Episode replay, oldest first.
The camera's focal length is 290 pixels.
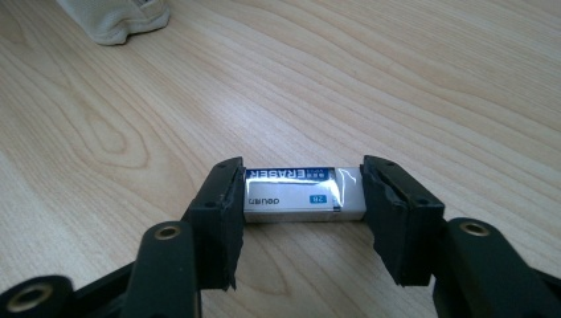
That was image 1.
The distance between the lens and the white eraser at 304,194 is 90 mm.
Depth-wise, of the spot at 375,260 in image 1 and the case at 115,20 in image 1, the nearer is the spot at 375,260 in image 1.
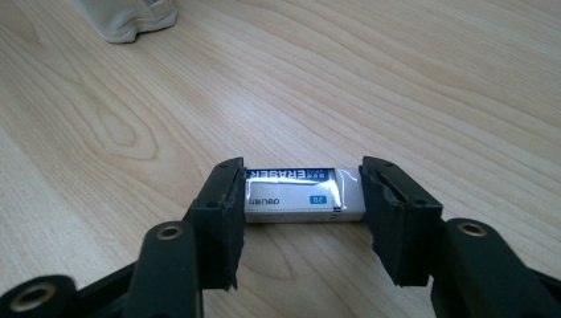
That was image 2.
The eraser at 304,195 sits 89 mm from the camera.
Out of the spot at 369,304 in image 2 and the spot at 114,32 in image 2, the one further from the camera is the spot at 114,32 in image 2.
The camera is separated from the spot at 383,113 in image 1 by 136 mm.
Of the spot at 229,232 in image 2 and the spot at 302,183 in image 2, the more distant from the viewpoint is the spot at 302,183 in image 2.
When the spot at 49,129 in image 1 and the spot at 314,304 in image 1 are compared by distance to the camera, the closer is the spot at 314,304 in image 1.
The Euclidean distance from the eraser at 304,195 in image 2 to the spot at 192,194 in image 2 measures 51 mm.
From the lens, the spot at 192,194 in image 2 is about 116 mm away.
